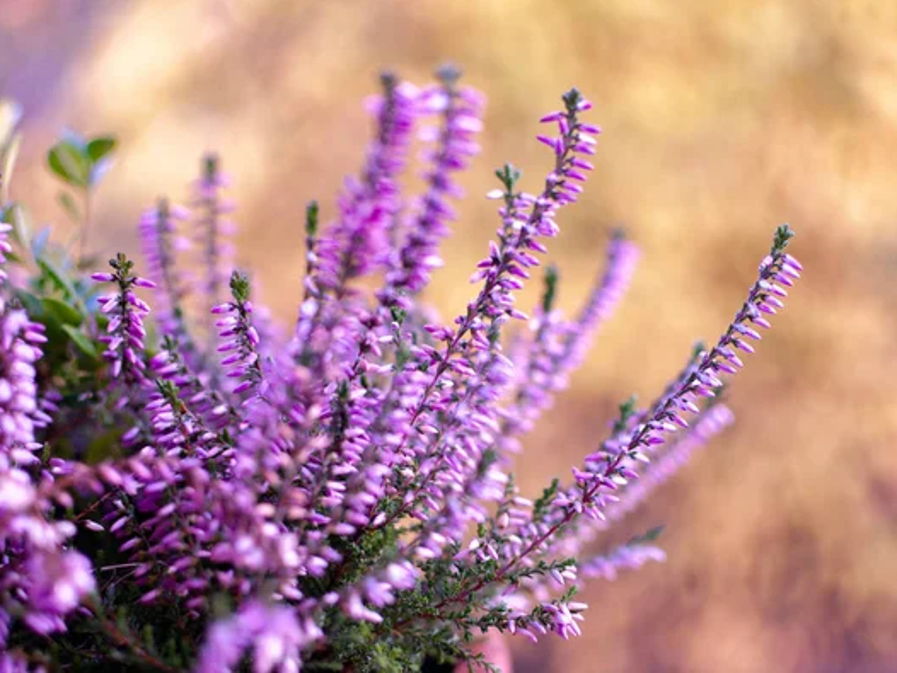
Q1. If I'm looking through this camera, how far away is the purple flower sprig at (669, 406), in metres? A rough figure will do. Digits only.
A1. 0.31

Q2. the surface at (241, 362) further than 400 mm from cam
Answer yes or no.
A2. No

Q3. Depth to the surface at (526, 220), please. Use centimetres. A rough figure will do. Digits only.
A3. 30

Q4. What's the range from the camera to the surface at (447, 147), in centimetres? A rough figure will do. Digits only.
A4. 29

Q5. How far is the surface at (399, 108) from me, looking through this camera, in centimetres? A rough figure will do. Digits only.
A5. 28

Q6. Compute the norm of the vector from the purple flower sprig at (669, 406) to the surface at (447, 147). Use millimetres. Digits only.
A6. 87

